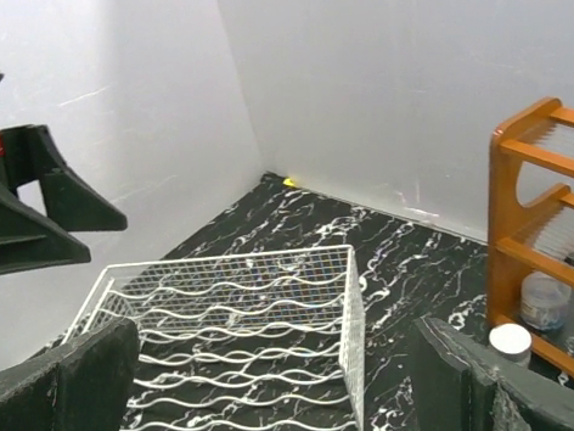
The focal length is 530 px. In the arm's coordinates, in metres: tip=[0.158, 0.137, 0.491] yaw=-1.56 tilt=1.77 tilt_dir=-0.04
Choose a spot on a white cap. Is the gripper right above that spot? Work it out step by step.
White cap: pixel (510, 337)
Going straight down, the gripper lands: below the image
Offset right in the image ≈ 0.135 m
Offset up in the image ≈ 0.196 m
Image right, in the arm's axes = (cos(yaw), sin(yaw)) = (cos(-1.56), sin(-1.56)) = (0.011, -1.000)
Image up, in the arm's axes = (-sin(yaw), cos(yaw)) = (1.000, 0.011)
Move = offset right × image right + offset up × image up = 0.135 × (0.011, -1.000) + 0.196 × (1.000, 0.011) = (0.197, -0.133) m
Target = tip + move = (0.158, 0.137) + (0.197, -0.133) = (0.355, 0.004) m
Length of the move = √(0.197² + (-0.133)²) = 0.238 m
Lined up (within 0.02 m)? 0.238 ≥ 0.02, so no
